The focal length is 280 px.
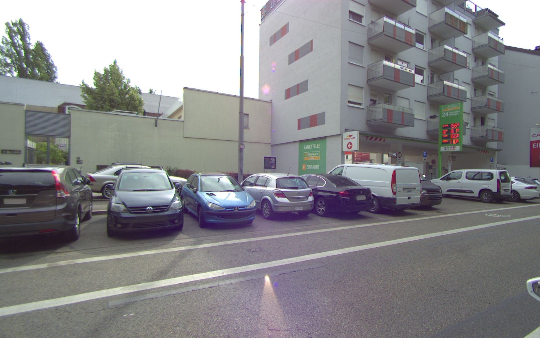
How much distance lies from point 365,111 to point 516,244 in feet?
49.9

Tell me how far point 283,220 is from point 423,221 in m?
4.51

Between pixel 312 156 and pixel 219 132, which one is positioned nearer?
pixel 312 156

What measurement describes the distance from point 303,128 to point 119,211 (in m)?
17.2

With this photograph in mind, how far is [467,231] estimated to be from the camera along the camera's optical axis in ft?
23.7

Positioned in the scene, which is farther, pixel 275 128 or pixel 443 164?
pixel 443 164

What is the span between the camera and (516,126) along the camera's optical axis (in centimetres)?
3080

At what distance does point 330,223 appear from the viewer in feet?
27.8

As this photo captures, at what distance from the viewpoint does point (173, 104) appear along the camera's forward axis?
90.5 ft

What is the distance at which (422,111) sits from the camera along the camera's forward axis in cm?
2366

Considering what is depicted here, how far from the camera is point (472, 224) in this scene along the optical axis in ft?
27.1

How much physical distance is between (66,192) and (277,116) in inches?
815

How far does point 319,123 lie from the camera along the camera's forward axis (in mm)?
20216

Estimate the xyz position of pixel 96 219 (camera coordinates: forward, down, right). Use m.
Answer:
(8.37, 1.40, -5.31)

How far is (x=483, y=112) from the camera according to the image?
95.8 ft

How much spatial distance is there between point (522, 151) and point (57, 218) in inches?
1590

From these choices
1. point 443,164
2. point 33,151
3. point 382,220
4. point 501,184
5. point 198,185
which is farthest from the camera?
point 443,164

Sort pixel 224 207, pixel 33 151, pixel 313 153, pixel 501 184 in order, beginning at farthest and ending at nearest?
pixel 33 151
pixel 313 153
pixel 501 184
pixel 224 207

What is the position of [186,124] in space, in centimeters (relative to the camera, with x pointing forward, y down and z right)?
(2258, -368, -699)

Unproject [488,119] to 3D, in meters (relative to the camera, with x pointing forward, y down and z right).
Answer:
(29.90, -5.33, 23.33)

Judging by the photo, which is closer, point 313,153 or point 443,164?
point 313,153

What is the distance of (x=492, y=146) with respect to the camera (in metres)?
29.1

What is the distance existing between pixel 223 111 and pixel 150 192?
18567 millimetres
